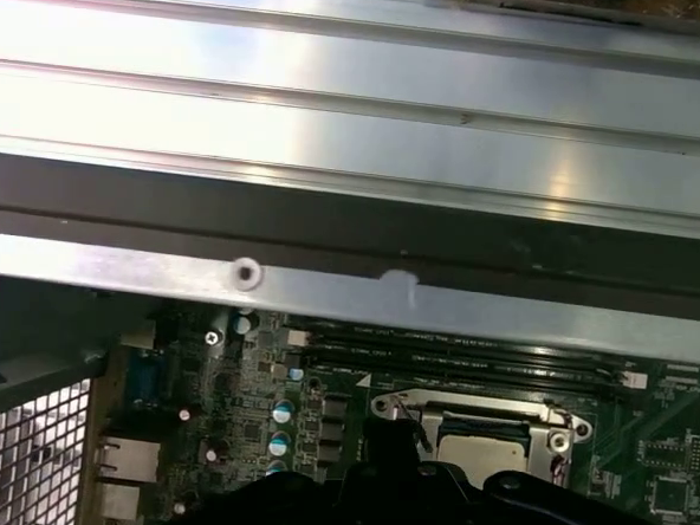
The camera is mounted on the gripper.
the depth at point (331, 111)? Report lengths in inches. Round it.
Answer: Roughly 10 inches.
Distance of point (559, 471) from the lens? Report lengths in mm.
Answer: About 211 millimetres from the camera.
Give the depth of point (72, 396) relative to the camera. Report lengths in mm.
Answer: Roughly 174 millimetres.
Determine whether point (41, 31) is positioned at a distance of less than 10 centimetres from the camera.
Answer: no
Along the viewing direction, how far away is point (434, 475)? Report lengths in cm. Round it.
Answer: Roughly 11 centimetres from the viewpoint.
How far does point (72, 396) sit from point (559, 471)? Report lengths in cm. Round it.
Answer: Best guess: 21 centimetres.
